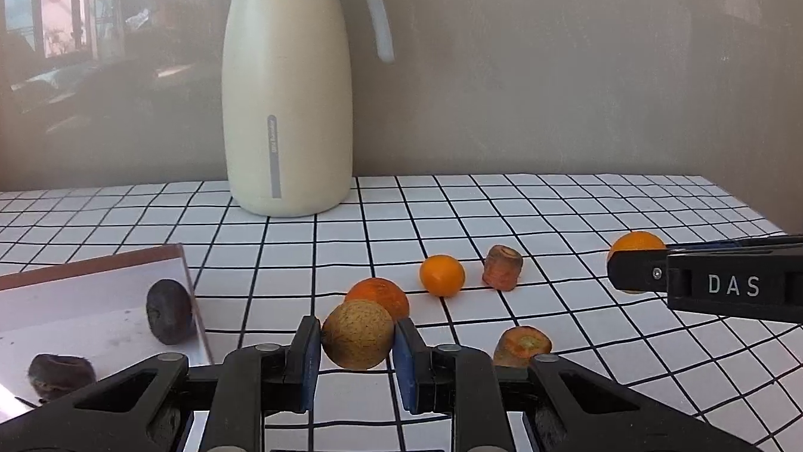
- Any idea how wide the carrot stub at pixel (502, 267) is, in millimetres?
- 31 mm
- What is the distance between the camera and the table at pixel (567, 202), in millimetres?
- 481 mm
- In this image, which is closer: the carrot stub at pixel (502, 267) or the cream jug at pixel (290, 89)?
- the carrot stub
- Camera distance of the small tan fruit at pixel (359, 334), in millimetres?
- 135 mm
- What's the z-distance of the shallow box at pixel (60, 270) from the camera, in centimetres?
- 26.7 cm
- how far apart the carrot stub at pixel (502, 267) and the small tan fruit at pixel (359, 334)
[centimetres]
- 21.7 cm
